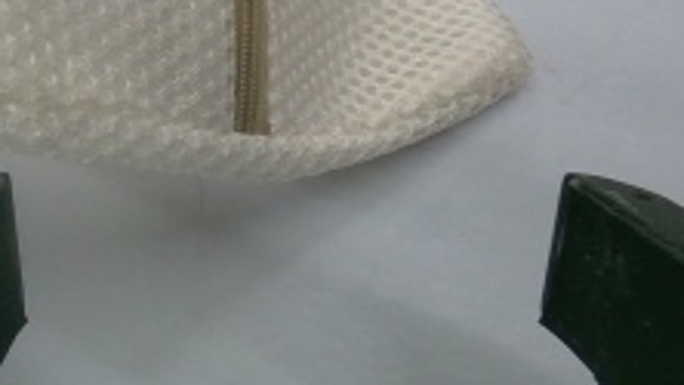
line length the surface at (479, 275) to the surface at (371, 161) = 0.03 m
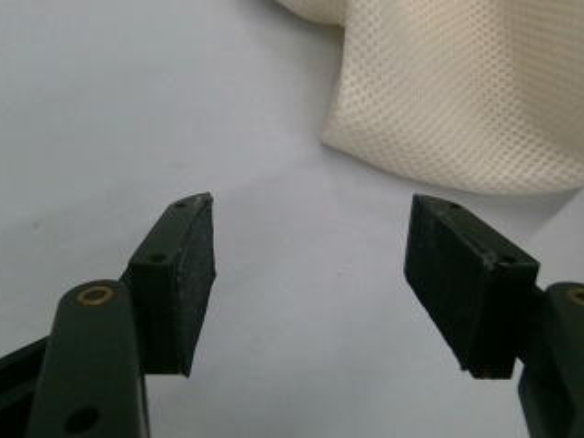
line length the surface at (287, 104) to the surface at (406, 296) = 0.11 m
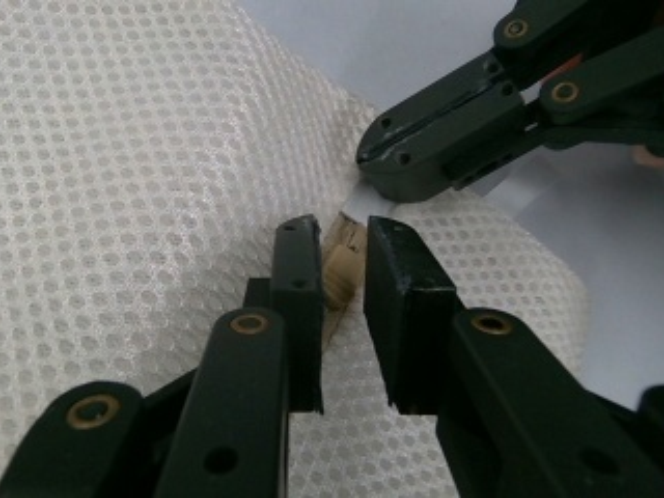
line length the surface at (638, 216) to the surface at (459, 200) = 0.09 m
